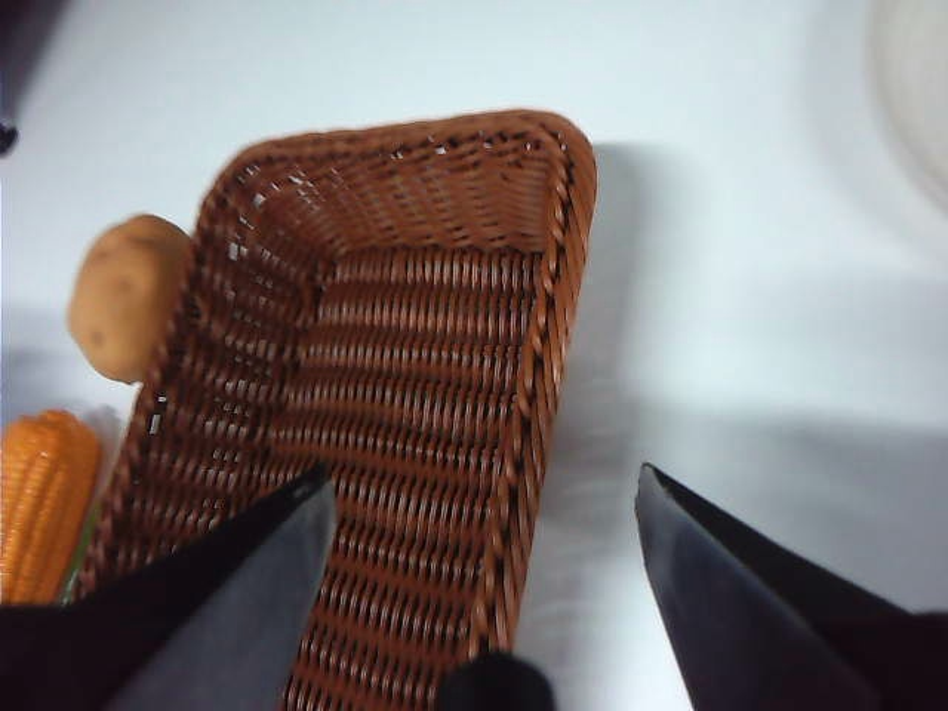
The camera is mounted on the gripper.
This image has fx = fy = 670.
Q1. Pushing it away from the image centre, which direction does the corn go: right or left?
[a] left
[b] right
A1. a

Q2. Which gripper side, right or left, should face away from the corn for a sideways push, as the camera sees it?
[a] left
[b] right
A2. b

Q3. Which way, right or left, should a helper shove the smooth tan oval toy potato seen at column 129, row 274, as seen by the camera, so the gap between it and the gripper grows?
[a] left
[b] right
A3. a

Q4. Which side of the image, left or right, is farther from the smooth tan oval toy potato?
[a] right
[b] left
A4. a

